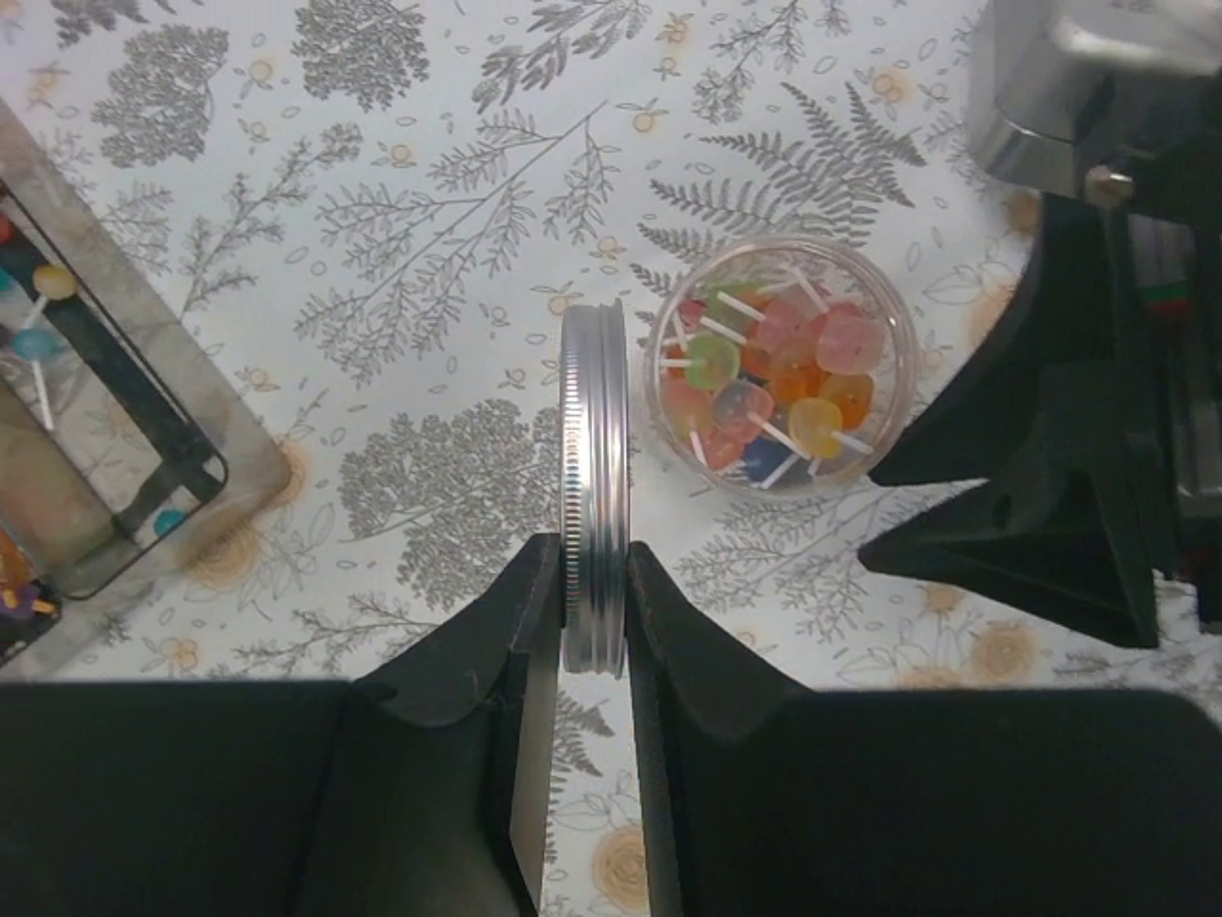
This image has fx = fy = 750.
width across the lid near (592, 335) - 0.5 inches.
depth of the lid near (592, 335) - 5.5 inches.
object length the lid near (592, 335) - 2.8 inches.
